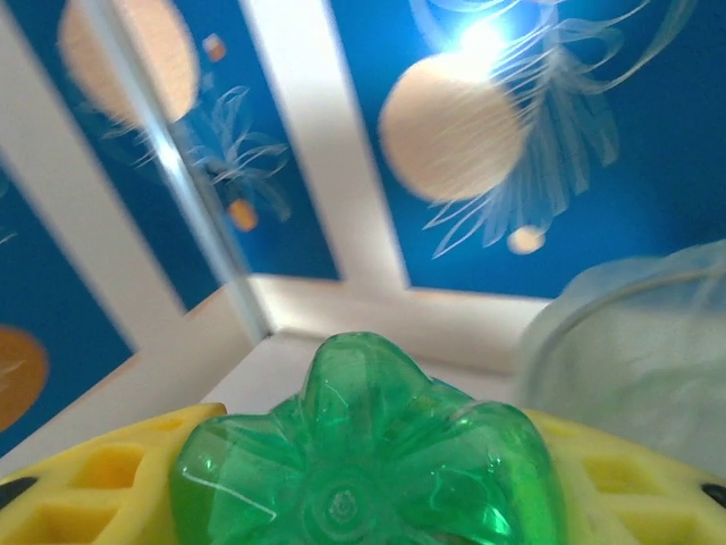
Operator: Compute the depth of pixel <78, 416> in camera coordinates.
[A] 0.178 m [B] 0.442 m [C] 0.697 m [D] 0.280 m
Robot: C
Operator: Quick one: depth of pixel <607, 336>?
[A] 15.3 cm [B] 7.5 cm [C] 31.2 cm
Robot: C
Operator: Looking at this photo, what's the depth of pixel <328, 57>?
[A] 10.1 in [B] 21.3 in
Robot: B
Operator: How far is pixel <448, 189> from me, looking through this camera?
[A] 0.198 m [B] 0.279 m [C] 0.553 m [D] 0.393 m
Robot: C
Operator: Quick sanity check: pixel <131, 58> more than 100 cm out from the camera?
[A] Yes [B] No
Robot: B
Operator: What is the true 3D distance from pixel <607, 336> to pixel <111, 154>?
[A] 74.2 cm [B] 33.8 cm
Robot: A
